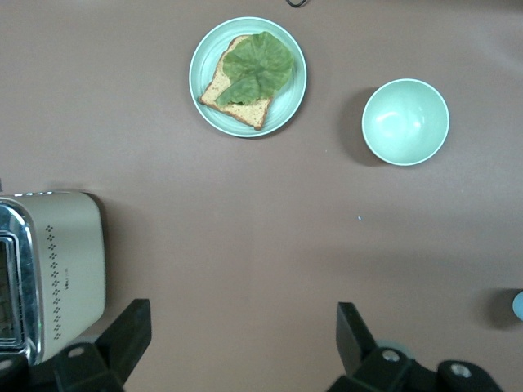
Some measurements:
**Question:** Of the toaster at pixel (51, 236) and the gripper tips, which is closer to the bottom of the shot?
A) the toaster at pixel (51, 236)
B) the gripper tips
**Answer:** B

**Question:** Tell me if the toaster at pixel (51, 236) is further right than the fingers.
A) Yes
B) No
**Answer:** B

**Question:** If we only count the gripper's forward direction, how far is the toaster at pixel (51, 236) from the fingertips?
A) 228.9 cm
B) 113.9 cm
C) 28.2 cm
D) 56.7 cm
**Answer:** C

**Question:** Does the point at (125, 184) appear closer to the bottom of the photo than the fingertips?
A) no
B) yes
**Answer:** A

